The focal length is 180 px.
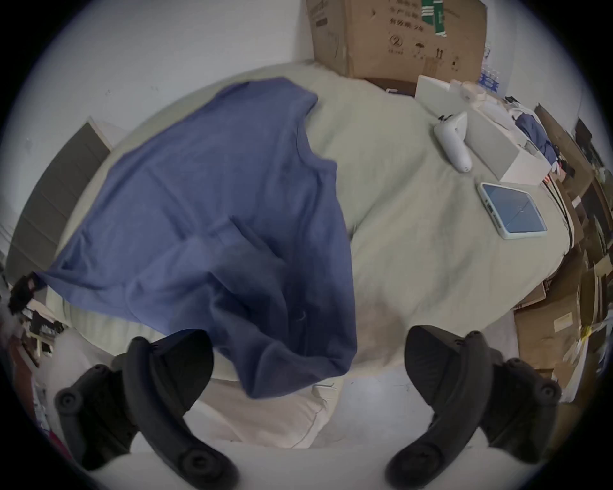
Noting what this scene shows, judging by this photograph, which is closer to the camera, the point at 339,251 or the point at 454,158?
the point at 339,251

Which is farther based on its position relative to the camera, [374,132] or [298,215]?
[374,132]

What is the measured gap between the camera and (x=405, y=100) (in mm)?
267

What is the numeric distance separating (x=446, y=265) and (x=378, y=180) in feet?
0.331

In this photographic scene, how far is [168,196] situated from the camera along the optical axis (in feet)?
0.545

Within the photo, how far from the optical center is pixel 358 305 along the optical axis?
11.6cm

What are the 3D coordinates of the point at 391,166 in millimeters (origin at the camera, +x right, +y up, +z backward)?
(93, 86, -171)

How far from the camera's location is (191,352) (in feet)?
0.207

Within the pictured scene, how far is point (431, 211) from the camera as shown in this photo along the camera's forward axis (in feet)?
0.459

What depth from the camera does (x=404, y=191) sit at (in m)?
0.152

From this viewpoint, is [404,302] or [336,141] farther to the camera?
[336,141]

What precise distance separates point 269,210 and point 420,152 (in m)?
0.201

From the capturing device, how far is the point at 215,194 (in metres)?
0.161

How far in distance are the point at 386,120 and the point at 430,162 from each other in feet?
0.360

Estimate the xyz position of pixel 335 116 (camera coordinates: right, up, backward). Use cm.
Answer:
(4.5, 19.9, -23.2)

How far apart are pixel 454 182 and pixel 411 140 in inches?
3.35

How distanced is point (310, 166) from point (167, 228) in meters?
0.159

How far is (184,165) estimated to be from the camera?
0.617 feet

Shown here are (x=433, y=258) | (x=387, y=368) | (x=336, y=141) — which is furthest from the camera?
(x=336, y=141)

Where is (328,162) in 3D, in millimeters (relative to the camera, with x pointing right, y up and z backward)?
(23, 85, -174)

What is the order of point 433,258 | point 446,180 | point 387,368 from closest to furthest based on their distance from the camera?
1. point 387,368
2. point 433,258
3. point 446,180

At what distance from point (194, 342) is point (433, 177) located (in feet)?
0.810

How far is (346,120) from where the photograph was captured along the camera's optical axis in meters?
0.224
